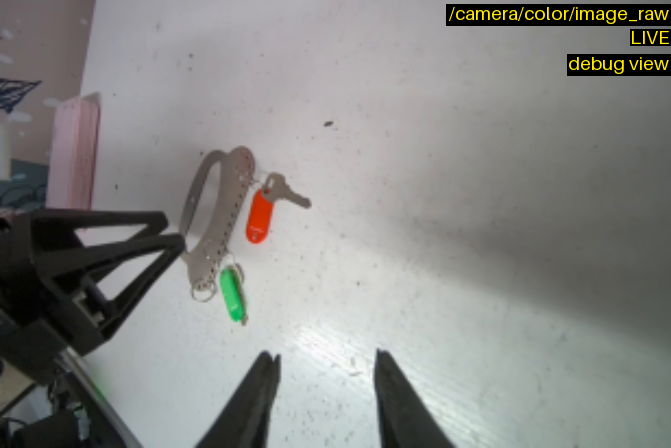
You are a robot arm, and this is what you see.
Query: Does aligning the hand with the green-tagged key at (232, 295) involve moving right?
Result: no
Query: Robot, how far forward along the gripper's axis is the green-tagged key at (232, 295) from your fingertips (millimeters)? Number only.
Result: 124
